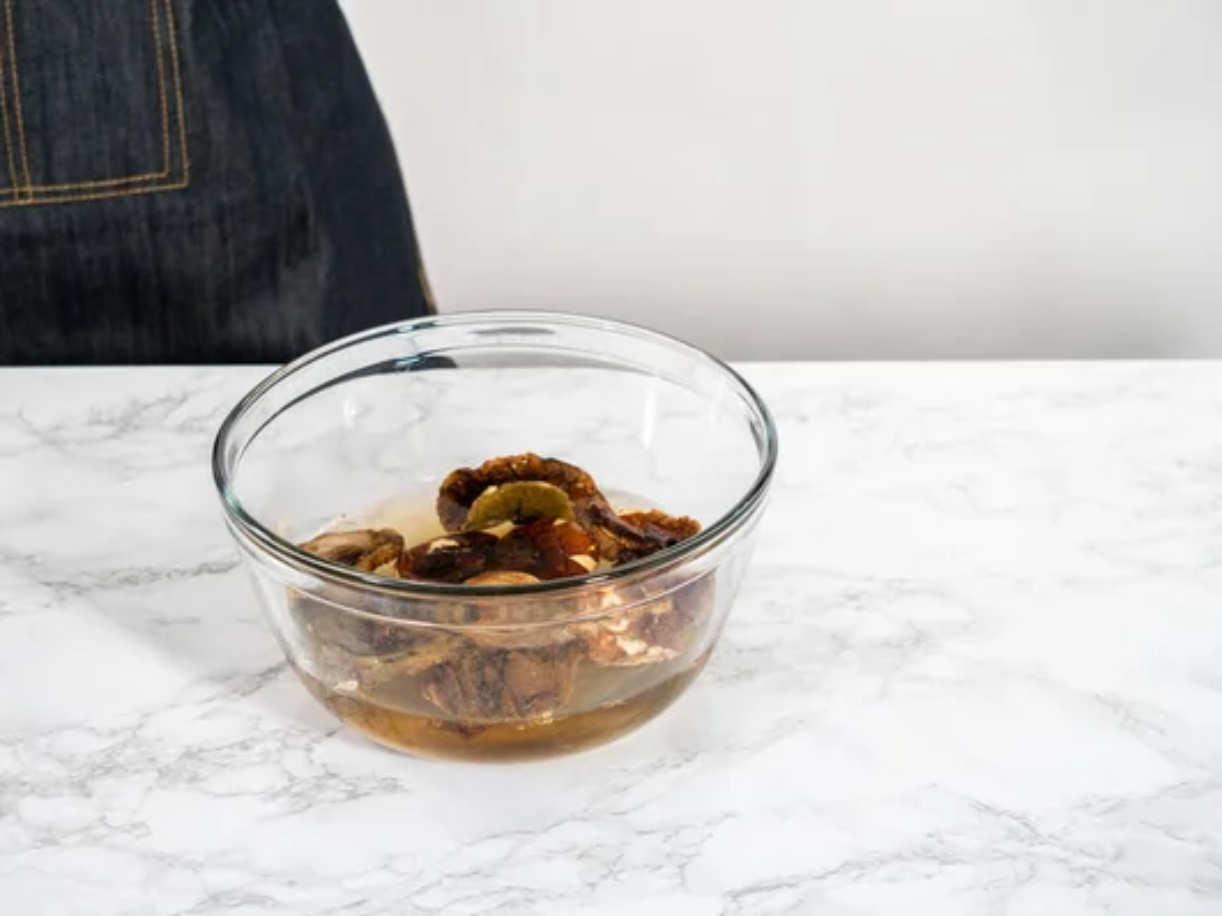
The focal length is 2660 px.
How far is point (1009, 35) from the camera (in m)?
1.357
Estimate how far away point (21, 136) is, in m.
1.295
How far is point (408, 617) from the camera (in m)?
0.921
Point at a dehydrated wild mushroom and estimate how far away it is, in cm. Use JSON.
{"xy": [507, 475], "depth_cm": 102.9}
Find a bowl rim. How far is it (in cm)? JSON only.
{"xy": [484, 592], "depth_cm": 90.3}
